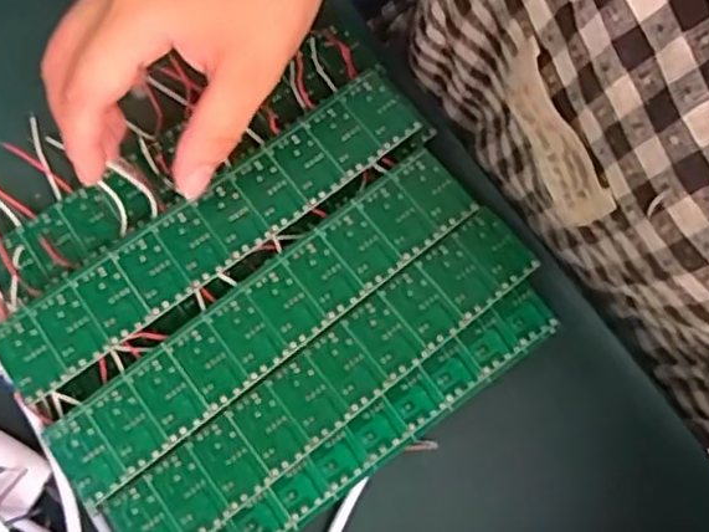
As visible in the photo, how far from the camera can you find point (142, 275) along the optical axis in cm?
33.2

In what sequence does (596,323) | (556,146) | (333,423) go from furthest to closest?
(596,323), (333,423), (556,146)

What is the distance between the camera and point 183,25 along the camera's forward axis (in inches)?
11.36

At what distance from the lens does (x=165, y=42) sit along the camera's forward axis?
28.9cm

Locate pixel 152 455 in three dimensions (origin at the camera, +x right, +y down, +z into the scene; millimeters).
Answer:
(-81, 76, 314)

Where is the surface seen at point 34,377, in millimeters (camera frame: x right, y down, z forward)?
(-130, 45, 316)

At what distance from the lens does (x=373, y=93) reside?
1.153ft

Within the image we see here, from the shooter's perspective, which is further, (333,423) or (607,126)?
(333,423)

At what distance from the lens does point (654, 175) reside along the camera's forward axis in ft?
0.71

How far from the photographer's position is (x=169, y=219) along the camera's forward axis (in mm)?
338

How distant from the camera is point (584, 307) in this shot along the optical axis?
14.01 inches

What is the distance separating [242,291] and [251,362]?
0.101 ft

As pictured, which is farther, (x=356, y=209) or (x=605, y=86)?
(x=356, y=209)

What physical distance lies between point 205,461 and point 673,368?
205 mm

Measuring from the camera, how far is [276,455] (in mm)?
314

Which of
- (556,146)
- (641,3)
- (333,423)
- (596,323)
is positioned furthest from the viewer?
(596,323)

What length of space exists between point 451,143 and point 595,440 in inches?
6.10

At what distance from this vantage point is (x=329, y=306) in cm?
32.9

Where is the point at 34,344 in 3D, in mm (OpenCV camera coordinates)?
(-132, 33, 321)

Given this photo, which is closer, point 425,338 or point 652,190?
point 652,190

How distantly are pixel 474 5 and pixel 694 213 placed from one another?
11.0cm

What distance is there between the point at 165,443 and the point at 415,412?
0.10 metres

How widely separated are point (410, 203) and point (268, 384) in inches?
3.87
